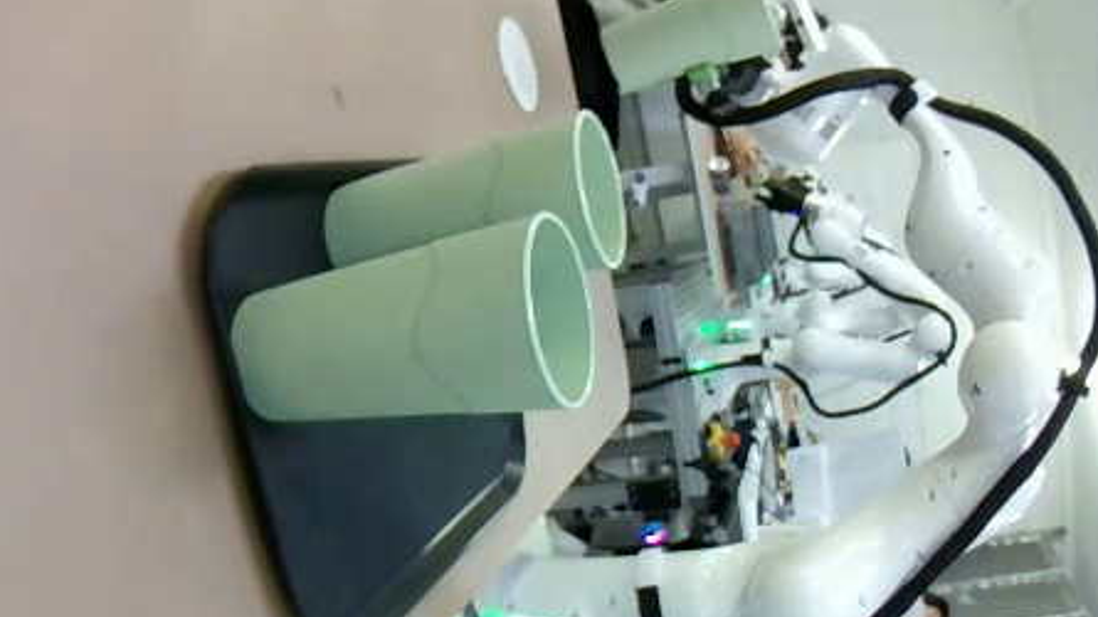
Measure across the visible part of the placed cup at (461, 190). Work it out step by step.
Real size ≈ 16.5 cm
Endpoints: (336, 190), (620, 190)
Size in pixels = 620 - 336 = 284 px
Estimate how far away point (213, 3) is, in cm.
41.8
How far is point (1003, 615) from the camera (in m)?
4.502
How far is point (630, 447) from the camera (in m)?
2.673
